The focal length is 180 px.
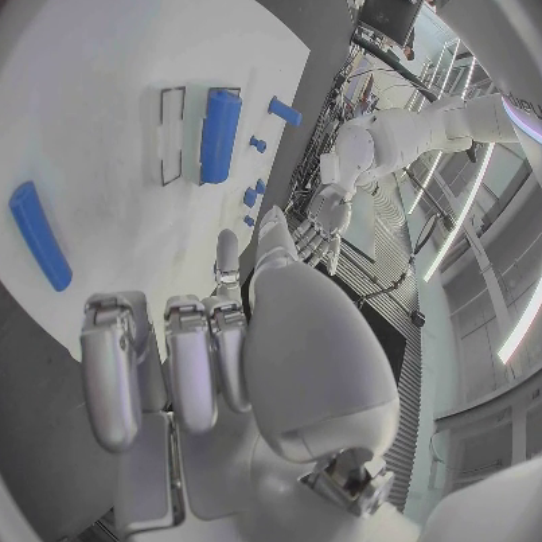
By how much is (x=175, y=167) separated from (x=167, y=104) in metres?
0.043

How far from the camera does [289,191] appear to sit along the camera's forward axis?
2.720 ft

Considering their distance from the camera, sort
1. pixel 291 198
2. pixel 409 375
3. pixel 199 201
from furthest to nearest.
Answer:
1. pixel 409 375
2. pixel 291 198
3. pixel 199 201

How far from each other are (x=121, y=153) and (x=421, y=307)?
2.587 meters

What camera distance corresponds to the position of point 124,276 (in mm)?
125

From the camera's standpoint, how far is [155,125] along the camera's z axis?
0.298 feet

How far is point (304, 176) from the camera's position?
80.0cm

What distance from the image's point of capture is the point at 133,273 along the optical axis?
135 millimetres

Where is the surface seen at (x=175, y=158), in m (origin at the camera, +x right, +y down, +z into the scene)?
(-0.074, -0.071, 0.120)

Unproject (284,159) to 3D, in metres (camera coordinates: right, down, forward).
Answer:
(0.036, -0.238, 0.450)

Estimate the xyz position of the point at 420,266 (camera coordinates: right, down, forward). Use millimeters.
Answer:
(2146, -56, 2099)

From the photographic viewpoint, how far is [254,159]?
10.39 inches

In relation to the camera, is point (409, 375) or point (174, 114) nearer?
point (174, 114)

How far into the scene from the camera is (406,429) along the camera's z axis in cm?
106.6

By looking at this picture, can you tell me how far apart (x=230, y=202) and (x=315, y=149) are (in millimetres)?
592

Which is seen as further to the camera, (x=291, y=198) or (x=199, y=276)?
(x=291, y=198)

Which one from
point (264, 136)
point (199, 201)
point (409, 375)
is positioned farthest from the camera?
point (409, 375)

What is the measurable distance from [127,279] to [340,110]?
88.5 centimetres

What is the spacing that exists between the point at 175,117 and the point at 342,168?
31.5 centimetres

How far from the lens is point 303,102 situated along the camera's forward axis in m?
0.340

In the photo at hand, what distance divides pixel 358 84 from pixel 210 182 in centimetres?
95.6

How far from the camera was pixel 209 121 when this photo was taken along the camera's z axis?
11.3cm

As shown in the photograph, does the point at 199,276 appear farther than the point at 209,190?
Yes
